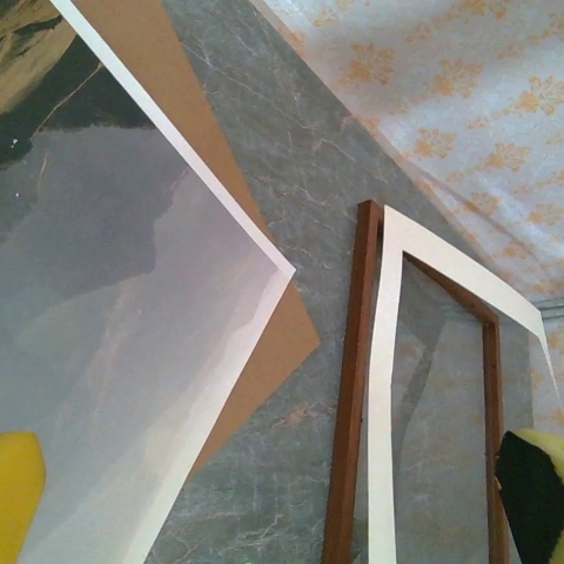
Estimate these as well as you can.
* **sideways offset of the brown cardboard backing board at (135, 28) from fingertips:** 0.095 m to the left
* **fingertip plane to the brown cardboard backing board:** 0.297 m
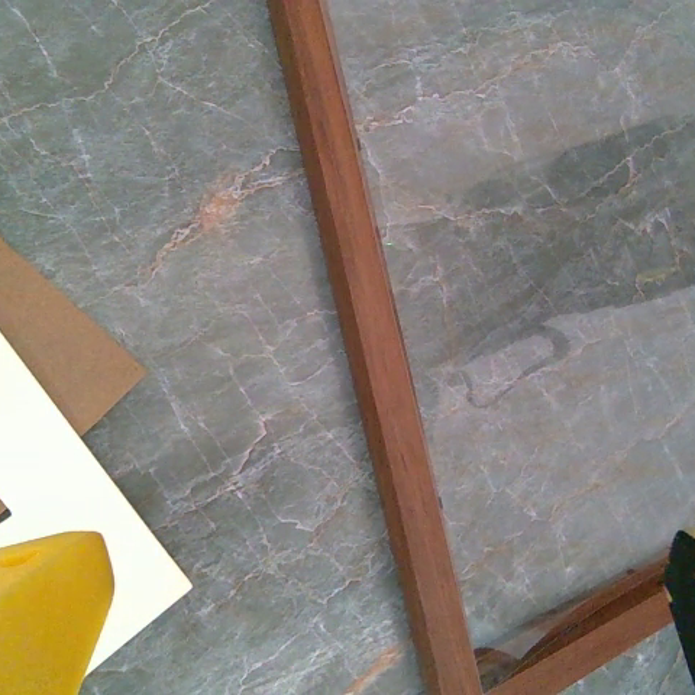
* **sideways offset of the brown cardboard backing board at (83, 368) from fingertips:** 0.090 m to the left
* **fingertip plane to the brown cardboard backing board at (83, 368):** 0.077 m
